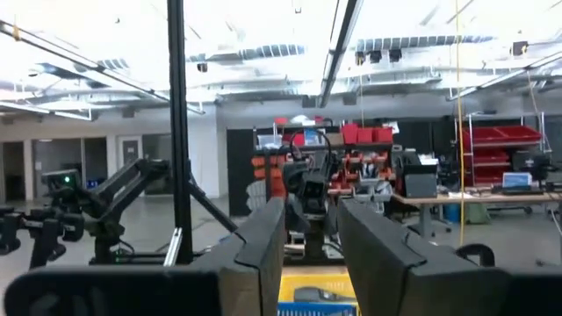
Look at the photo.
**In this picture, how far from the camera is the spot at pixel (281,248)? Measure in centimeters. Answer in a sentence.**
The distance from the camera to the spot at pixel (281,248) is 8.9 centimeters.

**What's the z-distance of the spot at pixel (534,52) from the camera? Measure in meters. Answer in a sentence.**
In this image, the depth of the spot at pixel (534,52) is roughly 4.337 meters.

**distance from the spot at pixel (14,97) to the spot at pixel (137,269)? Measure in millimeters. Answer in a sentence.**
The 3D distance between the spot at pixel (14,97) and the spot at pixel (137,269) comes to 6396 millimeters.

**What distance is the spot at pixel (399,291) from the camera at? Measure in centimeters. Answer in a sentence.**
The z-distance from the camera to the spot at pixel (399,291) is 6.0 centimeters.

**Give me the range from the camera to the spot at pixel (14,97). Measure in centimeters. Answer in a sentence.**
In camera coordinates, the spot at pixel (14,97) has a depth of 460.3 centimeters.

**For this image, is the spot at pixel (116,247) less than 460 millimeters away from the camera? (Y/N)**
N

